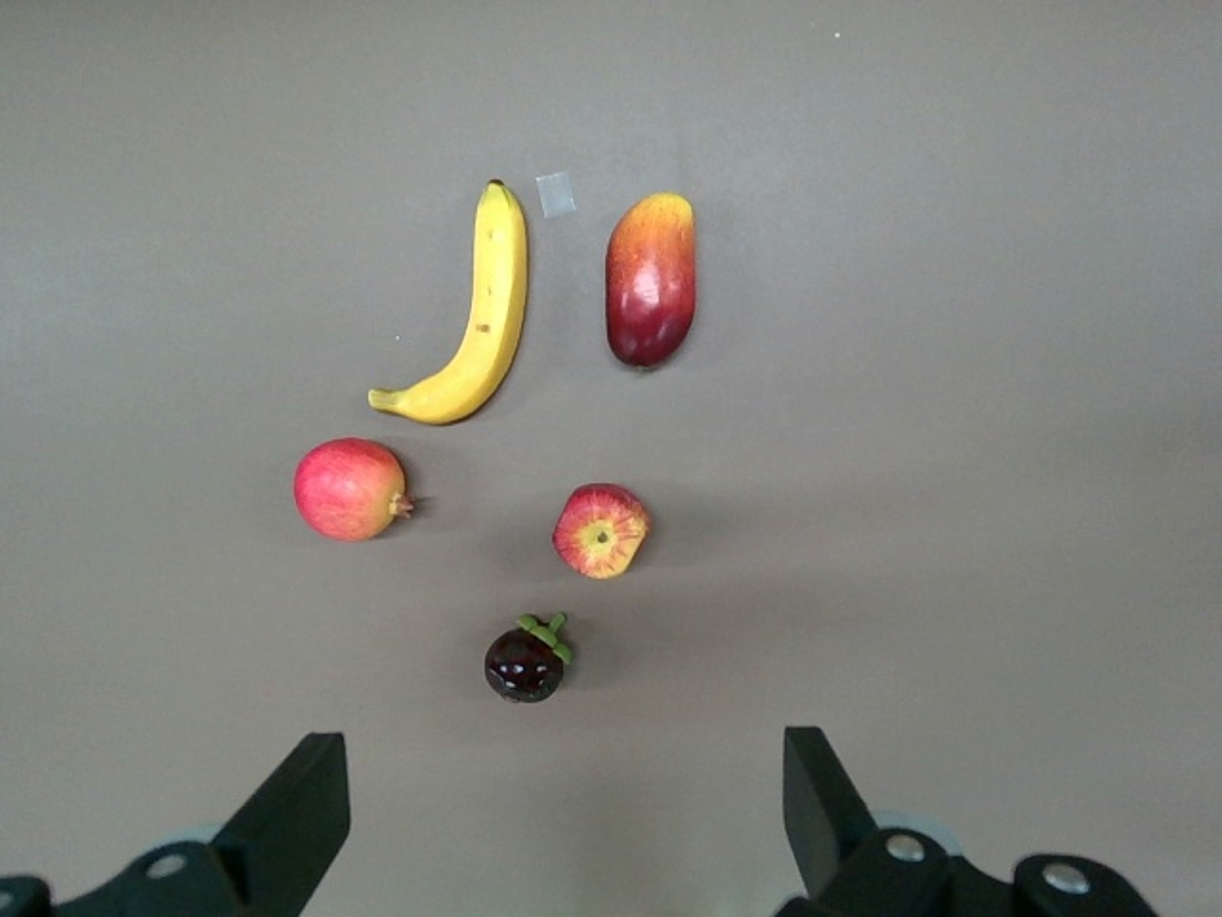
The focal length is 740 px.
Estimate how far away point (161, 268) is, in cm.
57.1
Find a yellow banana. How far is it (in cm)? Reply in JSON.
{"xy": [474, 316], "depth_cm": 53.2}
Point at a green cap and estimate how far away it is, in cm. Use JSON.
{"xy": [543, 635], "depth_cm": 56.9}
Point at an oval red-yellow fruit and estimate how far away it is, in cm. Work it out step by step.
Location: (650, 279)
Opposite edges: (651, 197), (651, 365)
Size in pixels = 365 - 197 = 168 px
Real size ≈ 11.5 cm
Depth = focal length · real size / size in pixels = 740 · 11.5 / 168 = 50.7 cm
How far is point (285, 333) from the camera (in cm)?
57.5
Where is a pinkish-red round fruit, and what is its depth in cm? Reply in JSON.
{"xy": [350, 491], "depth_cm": 52.3}
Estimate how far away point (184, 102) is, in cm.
54.9
